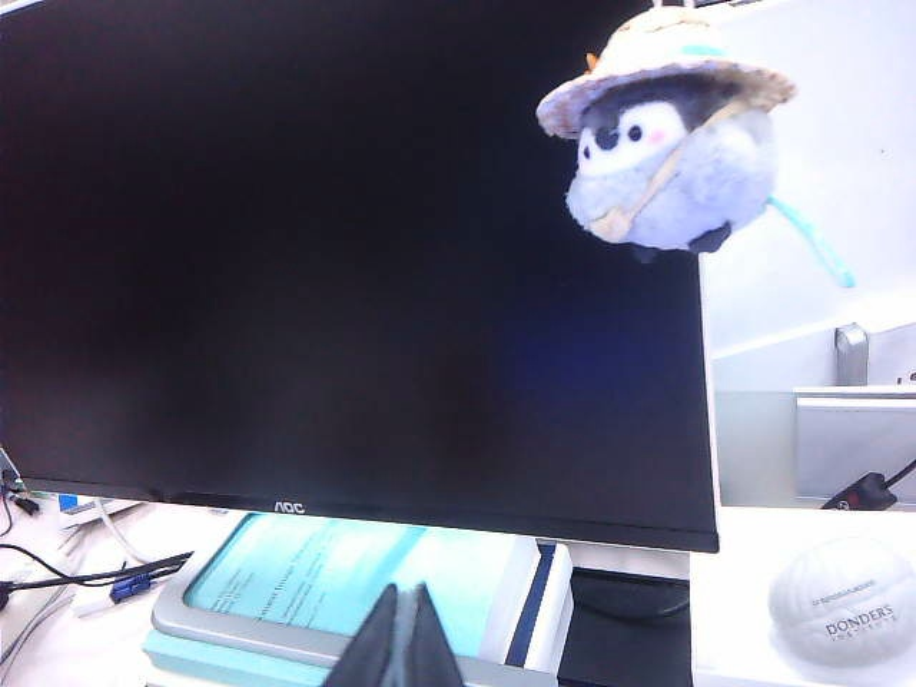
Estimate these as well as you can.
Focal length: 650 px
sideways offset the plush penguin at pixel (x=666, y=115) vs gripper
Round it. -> Right: 6 cm
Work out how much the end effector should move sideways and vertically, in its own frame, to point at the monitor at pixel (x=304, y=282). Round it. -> Left: 8 cm and down: 6 cm
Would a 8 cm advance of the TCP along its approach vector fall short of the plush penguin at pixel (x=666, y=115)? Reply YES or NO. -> YES
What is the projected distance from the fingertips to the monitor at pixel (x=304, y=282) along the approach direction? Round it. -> 23 cm
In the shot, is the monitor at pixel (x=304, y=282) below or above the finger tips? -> Above
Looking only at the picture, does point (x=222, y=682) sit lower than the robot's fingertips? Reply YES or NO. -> YES
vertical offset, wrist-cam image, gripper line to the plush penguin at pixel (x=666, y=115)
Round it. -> Up: 4 cm
